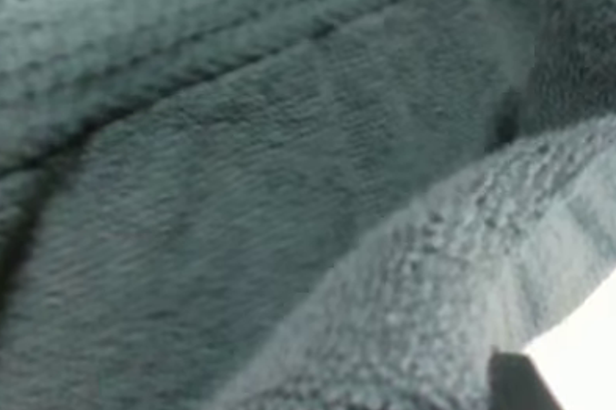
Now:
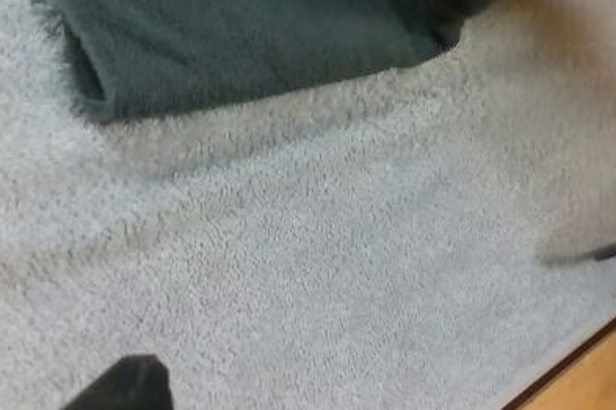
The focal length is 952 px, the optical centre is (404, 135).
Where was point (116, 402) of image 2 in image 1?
on the gripper
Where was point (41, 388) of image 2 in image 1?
out of view
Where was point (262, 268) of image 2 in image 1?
out of view
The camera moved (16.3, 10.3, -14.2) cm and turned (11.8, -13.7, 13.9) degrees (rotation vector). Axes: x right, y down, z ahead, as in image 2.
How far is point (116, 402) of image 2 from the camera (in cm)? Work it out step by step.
Match in image 1: it moves with the camera, so can't triangulate
Depth by eye ≈ 7.9 cm
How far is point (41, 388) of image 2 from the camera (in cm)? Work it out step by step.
Match in image 1: out of view, so can't triangulate
Depth by eye ≈ 31.1 cm
